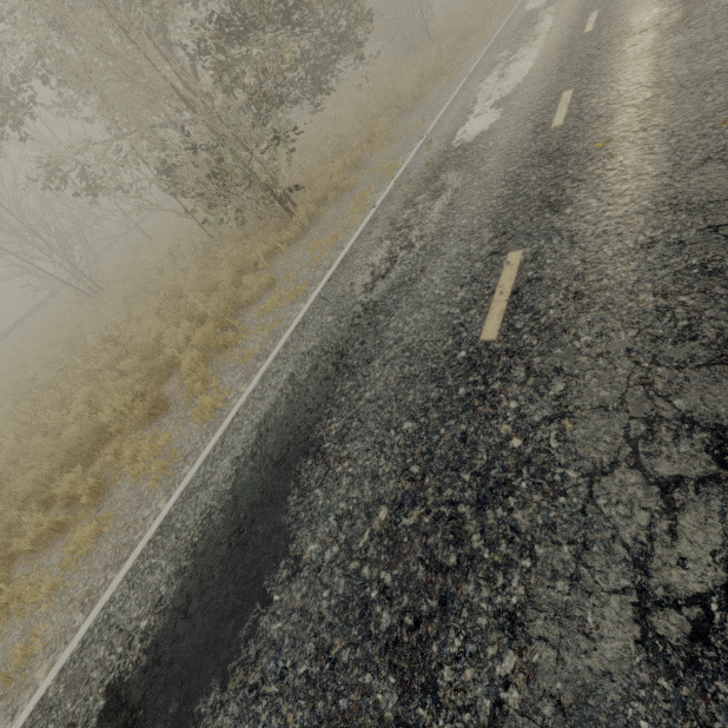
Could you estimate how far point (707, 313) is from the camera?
3.03m

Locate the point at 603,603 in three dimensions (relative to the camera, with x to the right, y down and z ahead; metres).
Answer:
(1.38, 1.38, 2.18)

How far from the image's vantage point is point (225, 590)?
3.51m

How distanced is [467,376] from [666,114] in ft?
15.9

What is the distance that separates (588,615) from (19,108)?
16.0 m

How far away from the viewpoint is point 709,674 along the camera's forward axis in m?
1.84

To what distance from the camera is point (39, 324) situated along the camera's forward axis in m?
22.3

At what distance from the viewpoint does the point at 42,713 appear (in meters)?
3.69

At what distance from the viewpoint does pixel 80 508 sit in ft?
20.7

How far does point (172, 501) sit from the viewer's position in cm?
495

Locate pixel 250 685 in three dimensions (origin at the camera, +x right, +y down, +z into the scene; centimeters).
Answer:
(-85, 240, 282)

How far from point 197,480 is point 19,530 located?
4410 millimetres

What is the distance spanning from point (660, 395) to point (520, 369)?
41.2 inches

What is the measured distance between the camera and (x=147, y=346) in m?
9.31

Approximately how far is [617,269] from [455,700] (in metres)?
3.84

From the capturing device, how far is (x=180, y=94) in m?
8.47

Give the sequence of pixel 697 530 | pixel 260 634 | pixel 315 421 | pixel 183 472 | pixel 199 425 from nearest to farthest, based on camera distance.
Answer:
1. pixel 697 530
2. pixel 260 634
3. pixel 315 421
4. pixel 183 472
5. pixel 199 425

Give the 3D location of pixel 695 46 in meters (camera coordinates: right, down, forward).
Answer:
(5.28, -5.06, 6.00)

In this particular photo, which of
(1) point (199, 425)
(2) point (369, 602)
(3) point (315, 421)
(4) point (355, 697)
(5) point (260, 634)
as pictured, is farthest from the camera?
(1) point (199, 425)

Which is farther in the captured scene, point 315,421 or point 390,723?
point 315,421

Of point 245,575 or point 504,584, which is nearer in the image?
point 504,584

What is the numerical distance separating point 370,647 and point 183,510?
3.10m
